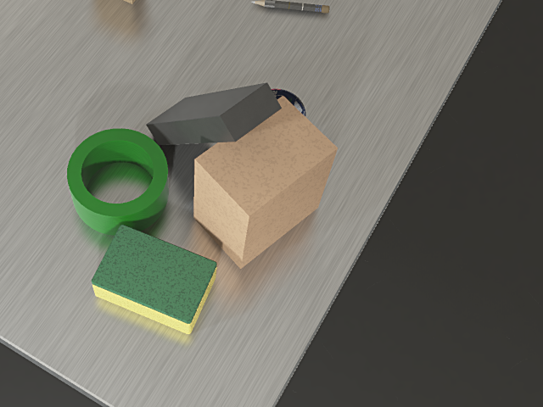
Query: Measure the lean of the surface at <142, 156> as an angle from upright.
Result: 0 degrees
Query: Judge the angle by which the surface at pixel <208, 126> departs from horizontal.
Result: 90 degrees
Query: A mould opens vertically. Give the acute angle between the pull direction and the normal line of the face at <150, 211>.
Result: 90 degrees
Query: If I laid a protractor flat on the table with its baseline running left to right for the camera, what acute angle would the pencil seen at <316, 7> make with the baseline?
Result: 4 degrees
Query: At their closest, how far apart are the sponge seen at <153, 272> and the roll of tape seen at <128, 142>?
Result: 5 mm
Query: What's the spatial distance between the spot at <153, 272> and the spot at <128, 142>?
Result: 150 mm
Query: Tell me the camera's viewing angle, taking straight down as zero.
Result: 27 degrees
